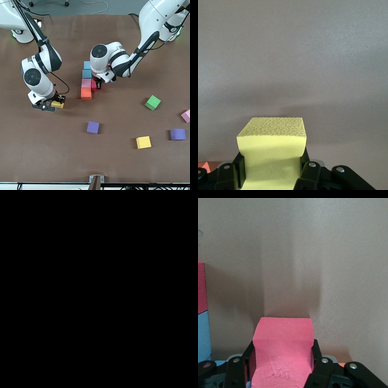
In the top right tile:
[request] The spot at x=299, y=107 — depth? I need it in millimeters.
[reply] 233 mm
[request] Would you say the spot at x=320, y=57 or the yellow block at x=272, y=147 is farther from the camera?
[reply] the spot at x=320, y=57
[request] Estimate the camera's range to the spot at x=370, y=73. I need it in millimeters.
[reply] 227 mm
[request] Judging from the image, how far is the spot at x=220, y=150 from the spot at x=327, y=40? I need it in millimeters.
[reply] 238 mm
[request] Guess how far the spot at x=266, y=121 is from the lens. I need it in millimeters.
[reply] 162 mm
[request] how far away is the spot at x=306, y=47 from the camera in this shot
I need it in millimeters.
[reply] 220 mm
[request] Say the depth of the spot at x=327, y=40. I need it in millimeters.
[reply] 219 mm
[request] Estimate the distance from the camera to the spot at x=220, y=150. I need it in millimeters.
[reply] 242 mm
